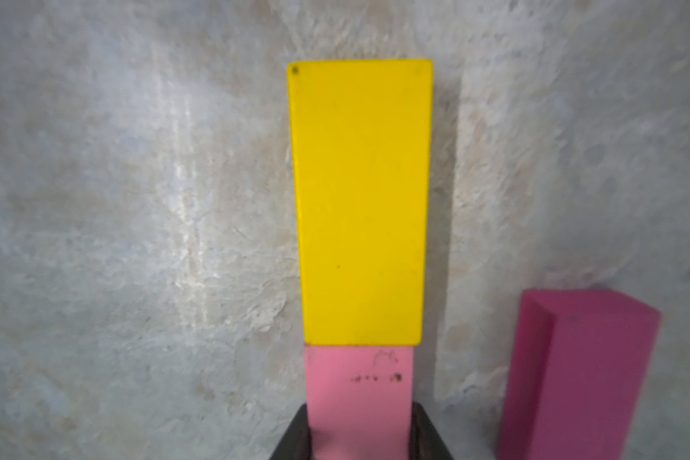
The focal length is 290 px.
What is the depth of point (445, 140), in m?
0.077
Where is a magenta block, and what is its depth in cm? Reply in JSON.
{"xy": [580, 399], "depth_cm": 7.8}
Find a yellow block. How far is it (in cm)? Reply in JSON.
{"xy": [360, 200], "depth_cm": 6.6}
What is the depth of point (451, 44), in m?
0.072
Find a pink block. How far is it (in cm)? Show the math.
Position in the image: (360, 380)
Endpoints: (310, 428), (410, 428)
Size in the image = 410 - 310 = 100 px
Actual size ≈ 2.8 cm
Distance = focal length × actual size / size in the image = 290 × 2.8 / 100 = 8.1 cm
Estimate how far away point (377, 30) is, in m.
0.071
